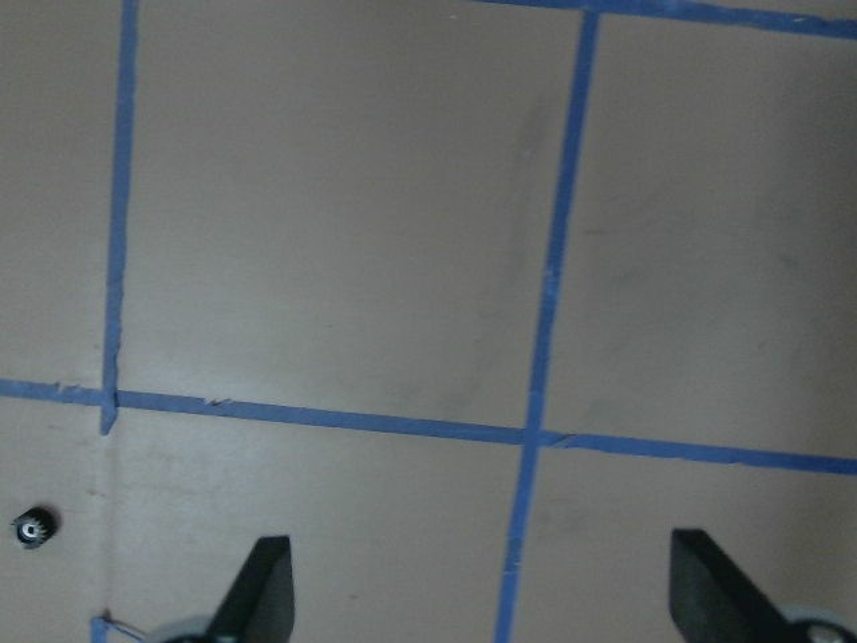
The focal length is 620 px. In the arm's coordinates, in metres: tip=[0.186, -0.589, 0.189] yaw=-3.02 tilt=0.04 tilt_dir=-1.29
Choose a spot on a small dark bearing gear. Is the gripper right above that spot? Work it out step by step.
Small dark bearing gear: pixel (34, 528)
Going straight down, the gripper lands at: (455, 397)
Gap right in the image ~ -0.250 m
Gap up in the image ~ -0.071 m
Image right, in the arm's axes = (cos(yaw), sin(yaw)) = (cos(-3.02), sin(-3.02)) = (-0.993, -0.121)
Image up, in the arm's axes = (-sin(yaw), cos(yaw)) = (0.121, -0.993)
Move = gap right * image right + gap up * image up = -0.250 * (-0.993, -0.121) + (-0.071) * (0.121, -0.993) = (0.240, 0.101) m
New position = tip + move = (0.186, -0.589) + (0.240, 0.101) = (0.426, -0.488) m
Length of the move = sqrt(0.240**2 + 0.101**2) = 0.260 m
Lined up (within 0.02 m)? 0.260 >= 0.02, so no
